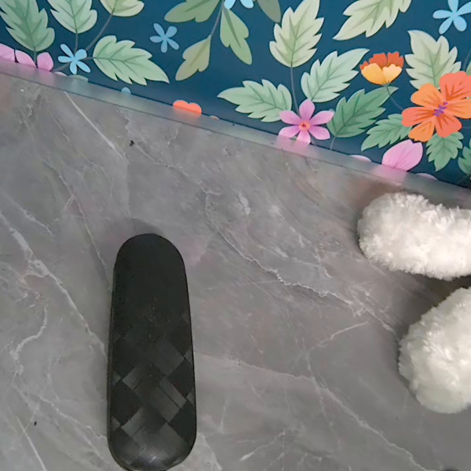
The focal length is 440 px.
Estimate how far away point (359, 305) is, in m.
0.413
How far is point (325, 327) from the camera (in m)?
0.393
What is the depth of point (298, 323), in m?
0.389
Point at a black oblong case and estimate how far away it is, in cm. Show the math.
Location: (148, 353)
Opposite edges: (109, 355), (193, 354)
Apparent size = √((193 - 109)² + (355 - 354)²) = 84 px
Real size ≈ 5.9 cm
Distance from the camera = focal length · real size / apparent size = 440 · 5.9 / 84 = 30.9 cm
